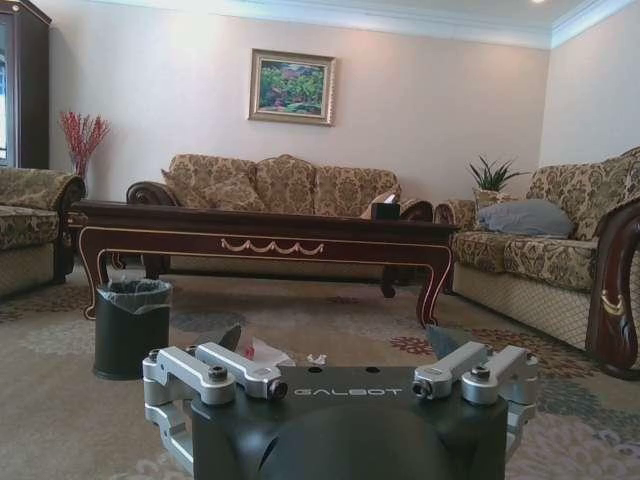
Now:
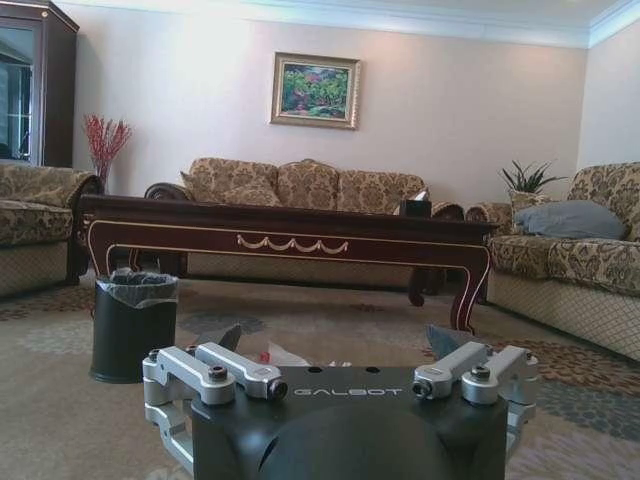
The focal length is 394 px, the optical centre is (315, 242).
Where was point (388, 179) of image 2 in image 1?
[363, 175]
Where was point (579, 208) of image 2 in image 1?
[534, 207]
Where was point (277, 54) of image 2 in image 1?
[254, 51]
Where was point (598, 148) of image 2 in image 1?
[558, 145]
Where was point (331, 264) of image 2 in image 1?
[308, 263]
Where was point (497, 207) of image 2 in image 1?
[462, 204]
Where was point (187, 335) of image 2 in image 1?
[176, 332]
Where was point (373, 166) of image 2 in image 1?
[348, 161]
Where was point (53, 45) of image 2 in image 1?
[25, 39]
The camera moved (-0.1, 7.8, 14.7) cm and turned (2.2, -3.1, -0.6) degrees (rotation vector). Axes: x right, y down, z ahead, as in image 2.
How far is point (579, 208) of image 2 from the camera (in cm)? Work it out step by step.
In image 1: (534, 207)
Lens distortion: small
Corrected for the turn = (534, 207) rotated by (-2.2, 3.1, 0.6) degrees = (562, 224)
Shift in x = 562 − 579 = -17 px
Pixels from centre = 562 − 315 = 247 px
Depth = (focal length × move right − pixels from centre × move ahead) / shift = (394 × (-0.1) − 247 × 14.7) / (-17) = (-39.4 − 3630.9) / (-17) = -3670.3 / (-17) = 215.9 cm
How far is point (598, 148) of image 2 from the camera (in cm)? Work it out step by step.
In image 1: (558, 145)
Lens distortion: small
Corrected for the turn = (558, 145) rotated by (-2.2, 3.1, 0.6) degrees = (587, 160)
Shift in y = 160 − 148 = 12 px
Pixels from centre = 160 − 242 = -82 px
Depth = (focal length × move down − pixels from centre × move ahead) / shift = (394 × 7.8 − (-82) × 14.7) / 12 = (3073.2 − (-1205.4)) / 12 = 4278.6 / 12 = 356.6 cm
